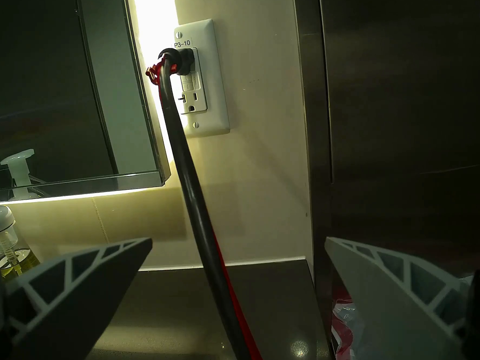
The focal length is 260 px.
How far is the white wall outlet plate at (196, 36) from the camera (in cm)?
28.1
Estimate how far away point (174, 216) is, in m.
0.340
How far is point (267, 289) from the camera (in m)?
0.307
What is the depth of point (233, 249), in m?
0.350
